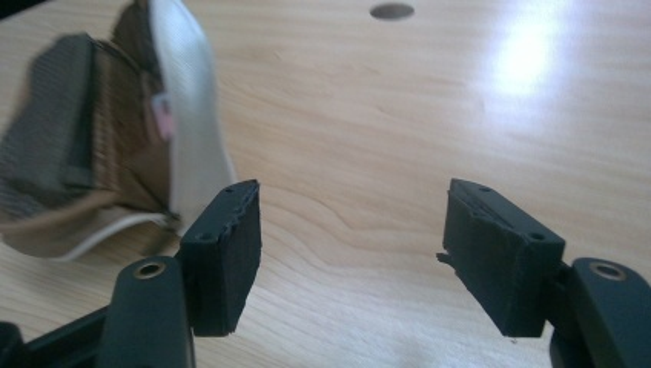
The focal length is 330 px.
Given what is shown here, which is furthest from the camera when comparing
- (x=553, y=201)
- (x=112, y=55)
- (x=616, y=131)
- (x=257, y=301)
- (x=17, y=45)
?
(x=17, y=45)

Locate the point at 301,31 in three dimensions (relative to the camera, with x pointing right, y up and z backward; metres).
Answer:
(-0.025, 0.166, -0.362)

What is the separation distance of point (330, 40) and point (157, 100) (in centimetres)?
17.7

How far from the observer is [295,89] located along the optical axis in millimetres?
284

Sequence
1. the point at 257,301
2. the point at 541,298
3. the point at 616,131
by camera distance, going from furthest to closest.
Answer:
the point at 616,131 → the point at 257,301 → the point at 541,298

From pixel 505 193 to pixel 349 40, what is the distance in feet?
0.73

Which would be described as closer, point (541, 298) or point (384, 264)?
point (541, 298)

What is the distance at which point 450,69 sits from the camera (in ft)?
0.92

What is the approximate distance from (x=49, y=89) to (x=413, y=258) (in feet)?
0.86

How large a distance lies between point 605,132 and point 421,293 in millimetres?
171

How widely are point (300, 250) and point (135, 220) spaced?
9.4 centimetres

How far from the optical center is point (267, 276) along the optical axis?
0.17m

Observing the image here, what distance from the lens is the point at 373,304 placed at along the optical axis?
6.19 inches

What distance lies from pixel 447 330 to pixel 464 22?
315 millimetres

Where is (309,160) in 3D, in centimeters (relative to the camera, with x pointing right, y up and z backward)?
(-1.0, 1.6, -22.4)

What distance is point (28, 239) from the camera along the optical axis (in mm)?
171

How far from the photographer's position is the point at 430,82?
0.27 metres

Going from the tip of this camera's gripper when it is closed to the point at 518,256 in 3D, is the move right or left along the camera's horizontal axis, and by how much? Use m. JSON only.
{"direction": "right", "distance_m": 0.031}

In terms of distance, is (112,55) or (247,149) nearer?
(247,149)

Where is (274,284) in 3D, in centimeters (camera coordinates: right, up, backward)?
(-2.6, -5.1, -16.9)

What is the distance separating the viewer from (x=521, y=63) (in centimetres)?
27.8

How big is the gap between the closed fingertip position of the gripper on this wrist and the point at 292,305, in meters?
0.07

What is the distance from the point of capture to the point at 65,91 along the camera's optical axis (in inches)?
8.65

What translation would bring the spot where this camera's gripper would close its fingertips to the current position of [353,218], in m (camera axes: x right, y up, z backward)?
(0.008, -0.013, -0.078)

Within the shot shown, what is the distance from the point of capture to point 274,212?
19.9cm

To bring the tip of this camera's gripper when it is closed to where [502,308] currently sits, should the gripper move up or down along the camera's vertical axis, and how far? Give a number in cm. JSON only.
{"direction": "down", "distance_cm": 2.1}

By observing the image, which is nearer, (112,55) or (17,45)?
(112,55)
